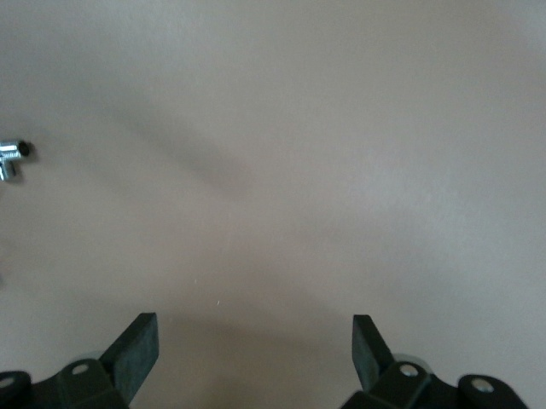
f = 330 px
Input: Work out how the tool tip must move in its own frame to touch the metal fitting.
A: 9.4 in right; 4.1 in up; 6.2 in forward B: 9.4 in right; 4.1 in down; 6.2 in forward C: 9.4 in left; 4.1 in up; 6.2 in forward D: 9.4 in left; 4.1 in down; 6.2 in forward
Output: C
